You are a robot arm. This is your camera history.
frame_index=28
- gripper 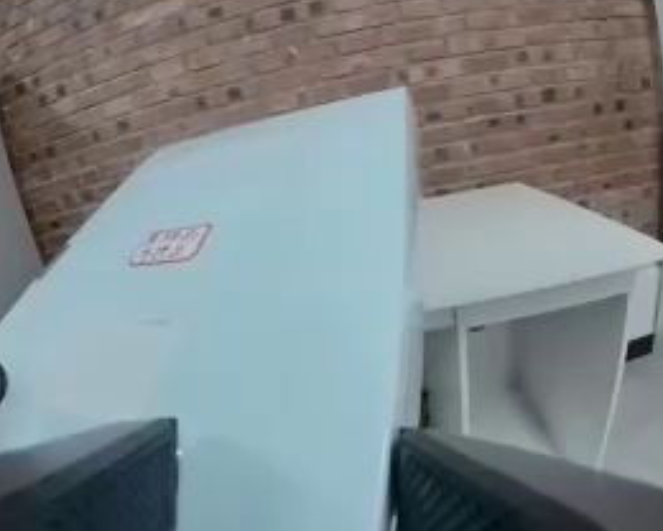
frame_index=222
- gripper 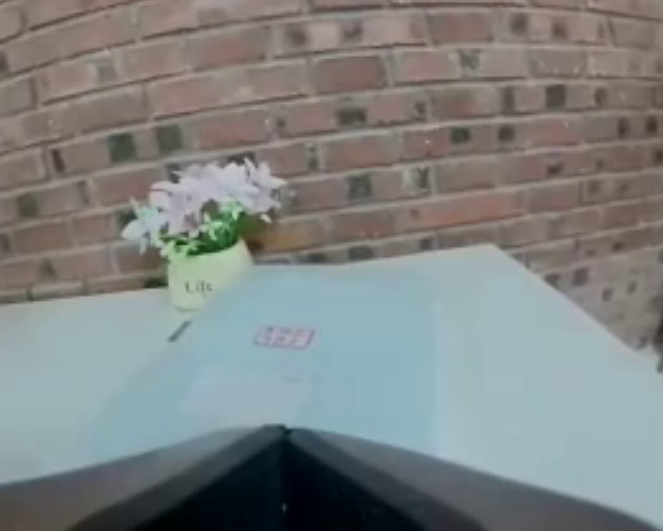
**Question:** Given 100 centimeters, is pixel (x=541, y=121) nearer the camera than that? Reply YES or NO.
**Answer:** YES

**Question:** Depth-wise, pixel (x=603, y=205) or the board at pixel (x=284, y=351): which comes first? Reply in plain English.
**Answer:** The board at pixel (x=284, y=351) is the nearer one.

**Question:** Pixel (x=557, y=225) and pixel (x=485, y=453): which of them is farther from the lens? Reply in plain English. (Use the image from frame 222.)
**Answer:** My answer is pixel (x=557, y=225).

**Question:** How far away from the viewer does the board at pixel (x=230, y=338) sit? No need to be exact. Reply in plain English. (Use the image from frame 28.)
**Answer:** Depth: 12 centimeters.

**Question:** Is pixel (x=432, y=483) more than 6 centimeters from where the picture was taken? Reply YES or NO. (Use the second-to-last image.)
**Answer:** YES

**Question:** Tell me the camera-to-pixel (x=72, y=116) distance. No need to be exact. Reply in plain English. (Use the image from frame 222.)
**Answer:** The camera is 47 centimeters from pixel (x=72, y=116).

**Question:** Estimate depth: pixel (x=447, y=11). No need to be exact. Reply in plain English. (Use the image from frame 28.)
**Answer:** Roughly 91 centimeters from the viewpoint.

